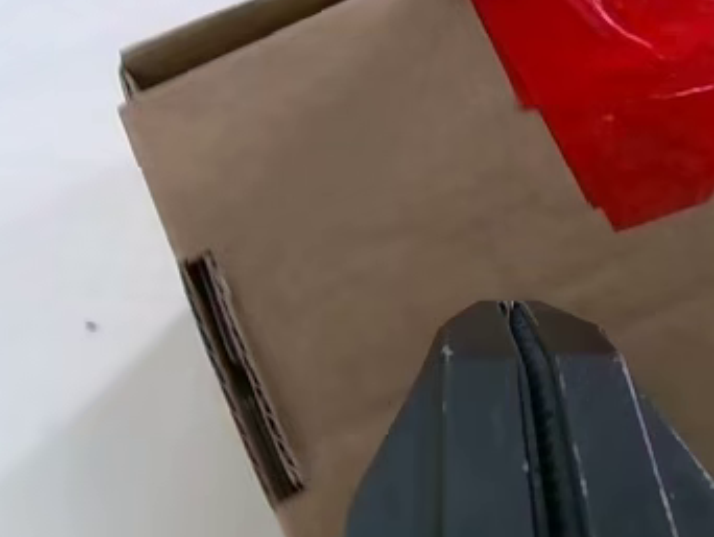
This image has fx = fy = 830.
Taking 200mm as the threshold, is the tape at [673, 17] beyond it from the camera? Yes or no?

no

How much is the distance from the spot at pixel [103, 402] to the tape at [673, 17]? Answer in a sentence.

It's about 122mm.

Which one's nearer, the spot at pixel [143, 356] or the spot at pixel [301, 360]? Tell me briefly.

Closer: the spot at pixel [301, 360]

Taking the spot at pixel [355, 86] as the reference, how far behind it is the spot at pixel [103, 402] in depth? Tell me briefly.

Estimated 49mm.

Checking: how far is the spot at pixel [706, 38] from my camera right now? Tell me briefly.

109mm from the camera.

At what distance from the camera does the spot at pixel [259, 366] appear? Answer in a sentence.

The camera is 104mm from the spot at pixel [259, 366].

